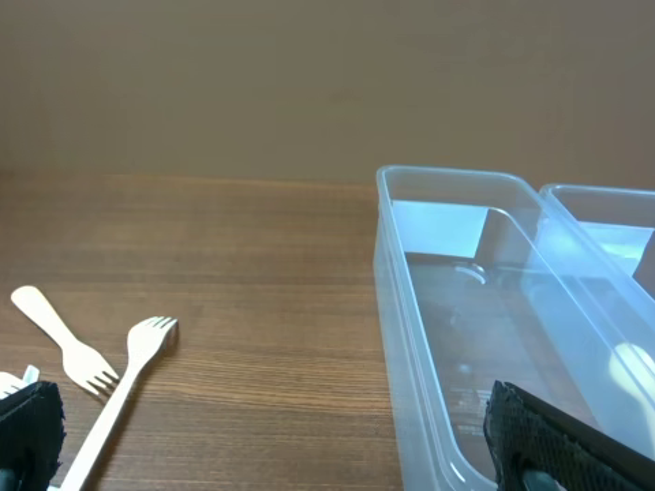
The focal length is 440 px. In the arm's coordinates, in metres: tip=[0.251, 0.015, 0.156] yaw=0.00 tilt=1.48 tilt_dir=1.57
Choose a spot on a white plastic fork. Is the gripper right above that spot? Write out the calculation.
White plastic fork: pixel (89, 370)
Where the gripper would land: below the image
Offset right in the image ~ -0.127 m
Offset up in the image ~ 0.157 m
Image right, in the arm's axes = (cos(yaw), sin(yaw)) = (cos(0.00), sin(0.00)) = (1.000, 0.000)
Image up, in the arm's axes = (-sin(yaw), cos(yaw)) = (0.000, 1.000)
Move = offset right * image right + offset up * image up = -0.127 * (1.000, 0.000) + 0.157 * (0.000, 1.000) = (-0.127, 0.157) m
Target = tip + move = (0.251, 0.015) + (-0.127, 0.157) = (0.124, 0.172) m
Distance to move = sqrt((-0.127)**2 + 0.157**2) = 0.202 m
Lined up (within 0.02 m)? 0.202 >= 0.02, so no
